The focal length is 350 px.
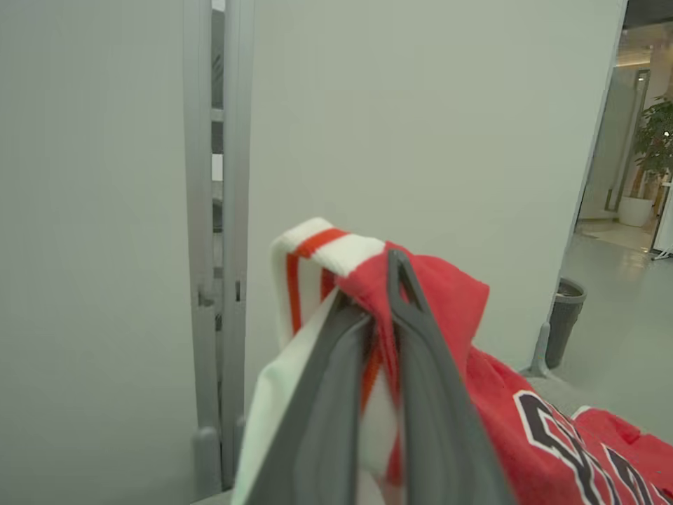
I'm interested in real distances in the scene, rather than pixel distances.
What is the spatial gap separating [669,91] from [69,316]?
494.5 cm

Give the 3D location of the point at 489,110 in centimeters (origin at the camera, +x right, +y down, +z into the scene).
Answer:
(32.5, -30.2, 67.9)

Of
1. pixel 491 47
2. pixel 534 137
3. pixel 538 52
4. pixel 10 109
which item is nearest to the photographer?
pixel 10 109

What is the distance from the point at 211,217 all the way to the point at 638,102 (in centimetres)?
481.8

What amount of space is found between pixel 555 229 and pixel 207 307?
0.920 meters

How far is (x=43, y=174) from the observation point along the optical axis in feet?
1.369

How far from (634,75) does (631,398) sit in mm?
3967

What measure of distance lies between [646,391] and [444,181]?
1.314 m

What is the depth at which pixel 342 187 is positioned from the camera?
59.0 cm

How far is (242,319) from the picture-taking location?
1.929ft

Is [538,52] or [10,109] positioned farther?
[538,52]

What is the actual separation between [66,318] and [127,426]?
0.201 m

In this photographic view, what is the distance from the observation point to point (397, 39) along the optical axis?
0.546 meters

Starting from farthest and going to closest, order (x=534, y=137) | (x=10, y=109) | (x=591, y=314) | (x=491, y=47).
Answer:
(x=591, y=314) > (x=534, y=137) > (x=491, y=47) > (x=10, y=109)

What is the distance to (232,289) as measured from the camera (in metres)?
0.564

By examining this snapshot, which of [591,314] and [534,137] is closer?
[534,137]

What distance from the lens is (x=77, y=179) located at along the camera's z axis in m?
0.433

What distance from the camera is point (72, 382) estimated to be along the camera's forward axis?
0.501m

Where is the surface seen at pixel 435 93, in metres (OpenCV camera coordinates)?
(0.187, -0.300, 0.611)

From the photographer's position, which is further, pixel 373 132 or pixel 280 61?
pixel 373 132

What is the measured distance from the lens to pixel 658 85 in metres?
3.126

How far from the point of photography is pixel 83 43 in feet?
1.283

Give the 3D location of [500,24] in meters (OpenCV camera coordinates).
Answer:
(0.327, -0.455, 0.623)
